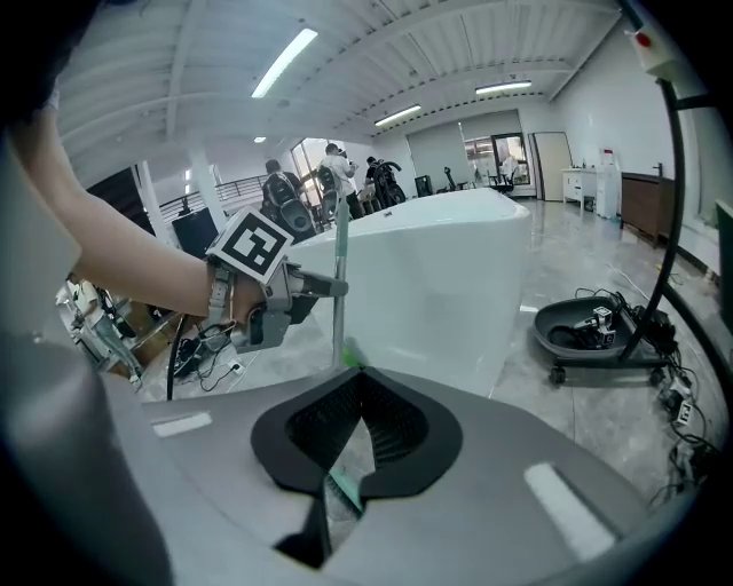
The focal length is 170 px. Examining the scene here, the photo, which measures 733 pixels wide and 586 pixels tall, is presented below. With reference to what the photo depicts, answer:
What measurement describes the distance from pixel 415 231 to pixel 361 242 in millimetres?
128

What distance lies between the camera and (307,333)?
3.424 feet

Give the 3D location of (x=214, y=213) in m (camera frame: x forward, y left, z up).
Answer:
(1.868, 2.162, 1.096)

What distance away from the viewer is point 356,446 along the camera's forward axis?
0.430m

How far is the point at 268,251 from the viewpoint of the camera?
0.188 metres

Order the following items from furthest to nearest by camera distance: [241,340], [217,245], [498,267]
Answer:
[498,267] → [241,340] → [217,245]

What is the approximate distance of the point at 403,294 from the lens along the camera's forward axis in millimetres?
394

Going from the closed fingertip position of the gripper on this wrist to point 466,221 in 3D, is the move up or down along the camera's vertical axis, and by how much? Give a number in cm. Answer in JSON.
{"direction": "up", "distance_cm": 16.6}

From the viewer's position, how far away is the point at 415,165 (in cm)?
444.8

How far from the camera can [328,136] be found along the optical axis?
3.370m

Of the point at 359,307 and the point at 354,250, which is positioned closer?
the point at 354,250

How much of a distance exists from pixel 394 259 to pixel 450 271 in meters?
0.117

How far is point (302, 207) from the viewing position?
1.966 m

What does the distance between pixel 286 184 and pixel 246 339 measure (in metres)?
2.189

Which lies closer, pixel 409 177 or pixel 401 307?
pixel 401 307

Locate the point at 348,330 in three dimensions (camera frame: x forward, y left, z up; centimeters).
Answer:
(61.2, 6.5, -14.4)

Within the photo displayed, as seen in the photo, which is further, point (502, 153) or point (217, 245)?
point (502, 153)

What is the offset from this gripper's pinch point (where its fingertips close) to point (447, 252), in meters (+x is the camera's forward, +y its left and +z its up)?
(0.188, -0.153, 0.122)

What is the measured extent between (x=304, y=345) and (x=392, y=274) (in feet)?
2.611

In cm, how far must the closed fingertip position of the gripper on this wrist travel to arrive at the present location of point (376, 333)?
43.2

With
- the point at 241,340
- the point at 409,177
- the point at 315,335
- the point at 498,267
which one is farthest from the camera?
the point at 409,177

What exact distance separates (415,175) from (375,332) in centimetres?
562.3

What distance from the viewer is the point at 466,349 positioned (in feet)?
1.220

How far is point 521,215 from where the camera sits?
219 mm

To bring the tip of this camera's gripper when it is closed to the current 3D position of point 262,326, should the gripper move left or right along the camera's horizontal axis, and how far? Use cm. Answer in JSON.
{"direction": "left", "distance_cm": 14.0}

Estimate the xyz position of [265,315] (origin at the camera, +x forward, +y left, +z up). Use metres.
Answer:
(0.220, 0.142, -0.035)

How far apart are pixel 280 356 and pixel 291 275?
902mm
